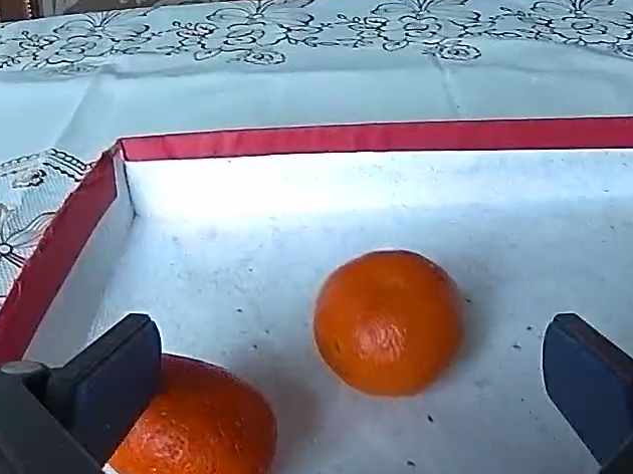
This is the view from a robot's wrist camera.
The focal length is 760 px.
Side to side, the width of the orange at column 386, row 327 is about 4.2 centimetres.
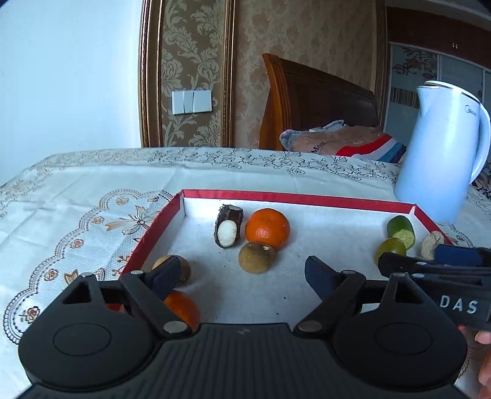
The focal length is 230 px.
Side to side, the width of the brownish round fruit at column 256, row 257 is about 2.9 centimetres.
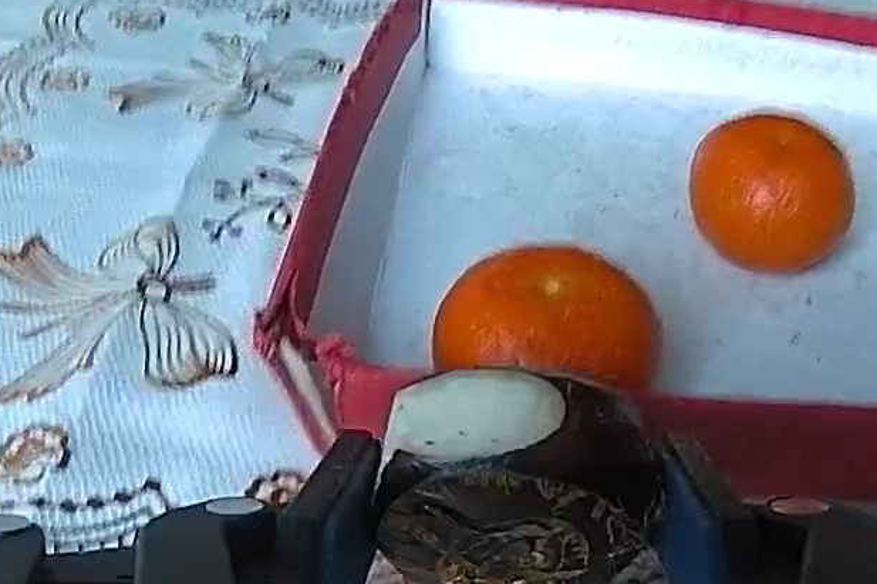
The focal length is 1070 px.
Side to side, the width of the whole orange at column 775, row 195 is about 4.2 centimetres.
